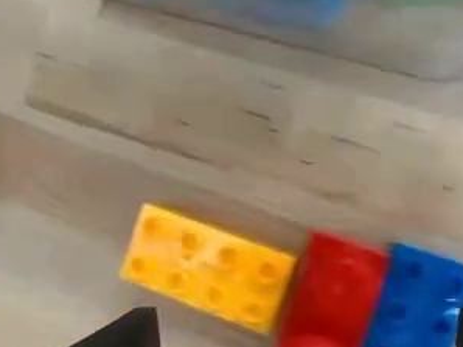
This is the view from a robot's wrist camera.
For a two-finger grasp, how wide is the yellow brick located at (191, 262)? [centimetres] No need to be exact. The yellow brick located at (191, 262): about 3 cm.
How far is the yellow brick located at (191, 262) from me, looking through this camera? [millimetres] Its depth is about 200 mm.
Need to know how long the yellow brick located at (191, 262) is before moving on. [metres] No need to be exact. 0.06 m end to end.
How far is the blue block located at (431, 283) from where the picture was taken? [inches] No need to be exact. That's 7 in.
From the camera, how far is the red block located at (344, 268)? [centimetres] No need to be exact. That's 19 cm.
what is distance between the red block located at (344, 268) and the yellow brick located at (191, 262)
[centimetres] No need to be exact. The distance is about 6 cm.
